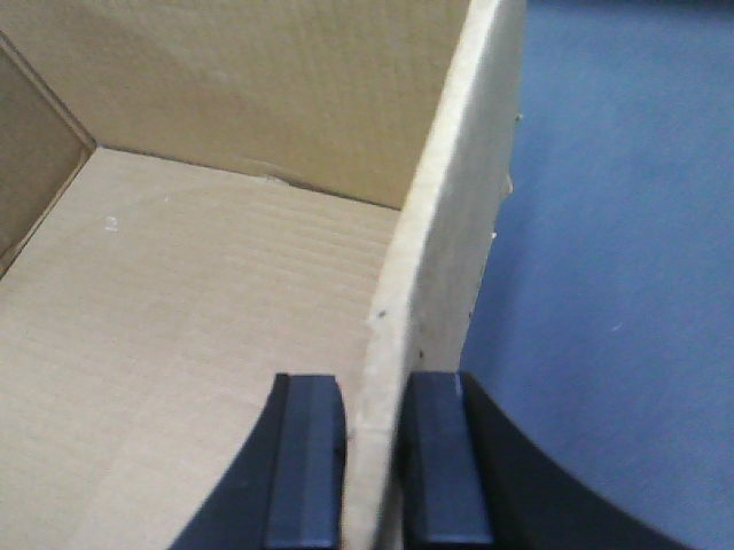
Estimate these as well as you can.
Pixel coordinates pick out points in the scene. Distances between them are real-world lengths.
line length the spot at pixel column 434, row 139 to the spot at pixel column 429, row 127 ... 0.164 m.
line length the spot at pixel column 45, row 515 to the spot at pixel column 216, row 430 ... 0.091 m.
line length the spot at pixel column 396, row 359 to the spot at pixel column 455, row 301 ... 0.065 m.
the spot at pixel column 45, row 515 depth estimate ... 0.281 m.
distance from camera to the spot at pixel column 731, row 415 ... 0.397 m.
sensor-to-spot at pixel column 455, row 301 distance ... 0.155 m.
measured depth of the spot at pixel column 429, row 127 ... 0.264 m.
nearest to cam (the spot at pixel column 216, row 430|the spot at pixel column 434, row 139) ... The spot at pixel column 434, row 139.
